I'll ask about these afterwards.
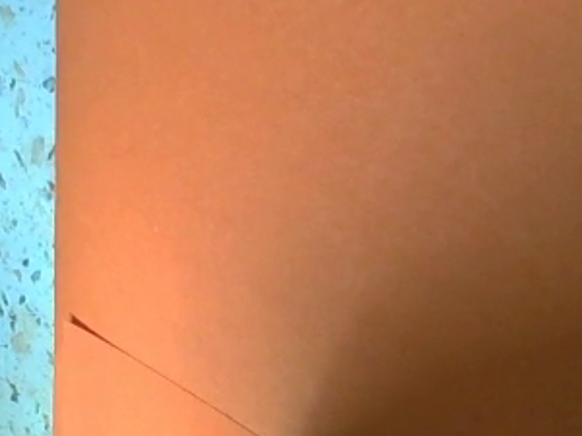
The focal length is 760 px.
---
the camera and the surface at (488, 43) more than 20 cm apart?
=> No
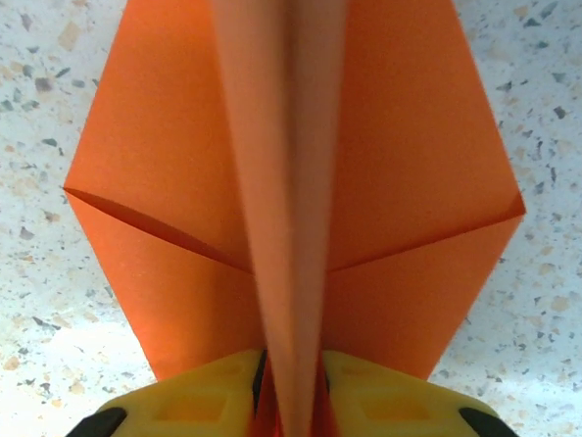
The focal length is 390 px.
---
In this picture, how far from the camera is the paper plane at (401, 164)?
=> Roughly 8.3 cm.
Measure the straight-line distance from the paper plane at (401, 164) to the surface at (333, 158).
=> roughly 1.5 cm
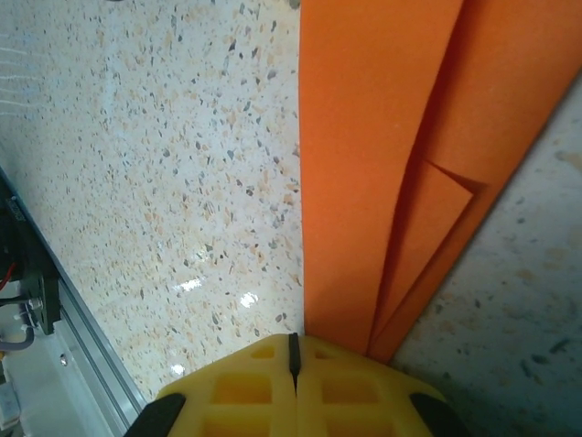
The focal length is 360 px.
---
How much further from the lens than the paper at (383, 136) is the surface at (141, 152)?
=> Just about 7.4 cm.
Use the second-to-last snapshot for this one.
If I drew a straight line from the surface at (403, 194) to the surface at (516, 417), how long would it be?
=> The distance is about 6.9 cm.
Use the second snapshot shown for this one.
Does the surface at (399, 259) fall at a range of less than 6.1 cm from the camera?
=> No
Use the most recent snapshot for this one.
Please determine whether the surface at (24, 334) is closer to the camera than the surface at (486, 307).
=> No
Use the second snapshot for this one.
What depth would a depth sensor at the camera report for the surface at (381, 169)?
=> I'd estimate 8.4 cm.
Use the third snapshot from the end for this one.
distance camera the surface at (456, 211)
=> 7.3 cm or so.
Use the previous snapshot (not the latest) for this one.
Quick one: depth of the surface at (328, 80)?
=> That's 7.8 cm.
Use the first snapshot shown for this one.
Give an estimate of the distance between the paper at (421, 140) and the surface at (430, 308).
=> 1.7 cm
